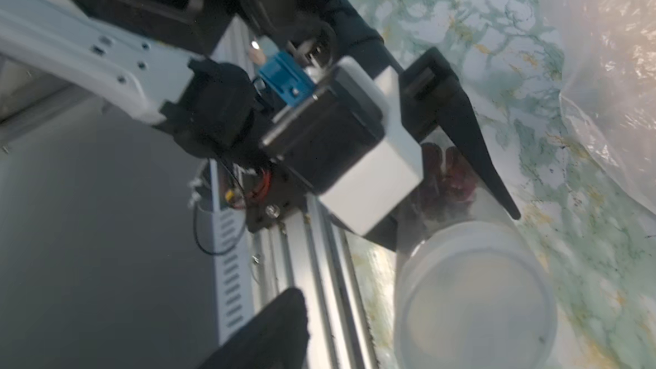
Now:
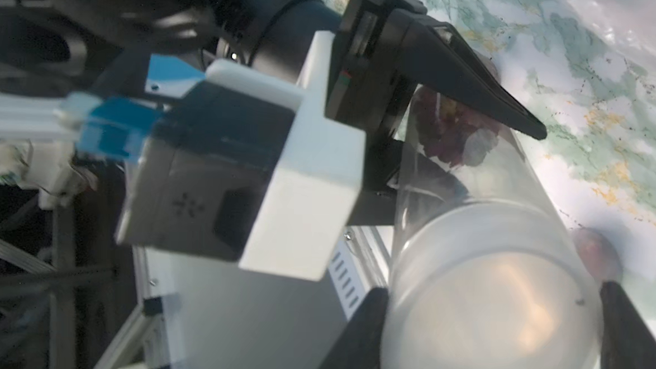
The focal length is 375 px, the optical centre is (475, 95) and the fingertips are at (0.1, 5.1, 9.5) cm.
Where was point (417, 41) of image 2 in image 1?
[457, 104]
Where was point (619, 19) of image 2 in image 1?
[601, 138]
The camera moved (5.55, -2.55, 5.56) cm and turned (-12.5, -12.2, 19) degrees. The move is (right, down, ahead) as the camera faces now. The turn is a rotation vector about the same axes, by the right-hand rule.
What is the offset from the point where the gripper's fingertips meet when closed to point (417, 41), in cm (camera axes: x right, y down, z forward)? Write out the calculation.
Same point in image 1: (457, 104)
Lens distortion: small
Corrected for the turn = (457, 104) rotated by (12.5, 12.2, -19) degrees = (527, 14)
Shift in x = 527 - 417 = 110 px
Pixels from centre = 527 - 475 = 52 px
Depth = (focal length × move right - pixels from centre × move ahead) / shift = (375 × 5.55 - 52 × 5.56) / 110 = (2081.25 - 289.12) / 110 = 1792.13 / 110 = 16.3 cm
Right of the camera = (x - centre x) × depth / focal length = (417 - 475) × 16.3 / 375 = -2.5 cm
Down from the camera = (y - centre y) × depth / focal length = (41 - 95) × 16.3 / 375 = -2.3 cm
Offset = (right, down, depth) - fingertips = (-2.5, -2.3, 16.3) - (0.1, 5.1, 9.5) = (-2.6, -7.4, 6.8) cm
Between the fingers? no
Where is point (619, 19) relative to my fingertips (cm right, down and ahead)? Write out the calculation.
Same point in image 1: (601, 138)
Lens distortion: small
Corrected for the turn = (601, 138) rotated by (12.5, 12.2, -19) degrees = (693, -6)
Shift in x = 693 - 619 = 74 px
Pixels from centre = 693 - 475 = 218 px
Depth = (focal length × move right - pixels from centre × move ahead) / shift = (375 × 5.55 - 218 × 5.56) / 74 = (2081.25 - 1212.08) / 74 = 869.17 / 74 = 11.7 cm
Right of the camera ≈ 4.5 cm
Down from the camera ≈ -2.2 cm
Offset = (right, down, depth) - fingertips = (4.5, -2.2, 11.7) - (0.1, 5.1, 9.5) = (4.4, -7.3, 2.2) cm
Between the fingers? no
